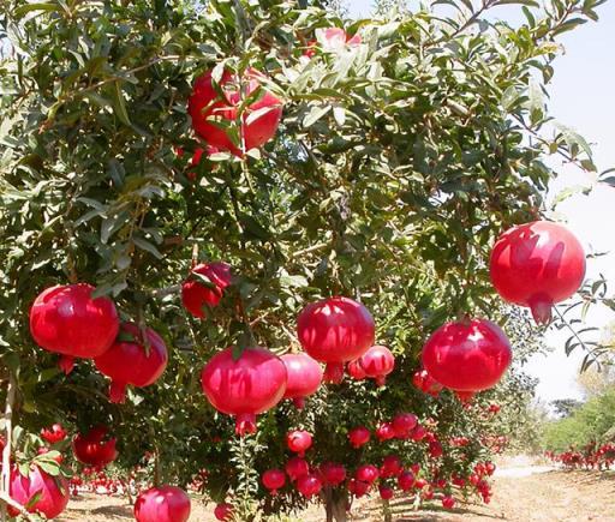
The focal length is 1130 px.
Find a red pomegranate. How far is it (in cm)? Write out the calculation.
Position in the image: (537, 267)
Opposite edges: (495, 288), (580, 244)
Apparent span = sqrt((580 - 495)^2 + (288 - 244)^2) = 96 px
Actual span ≈ 10.5 cm
Distance = focal length * actual span / apparent span = 1130 * 10.5 / 96 = 123.6 cm
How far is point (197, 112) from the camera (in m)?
1.385
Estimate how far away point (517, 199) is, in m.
1.303
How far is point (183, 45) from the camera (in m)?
1.383
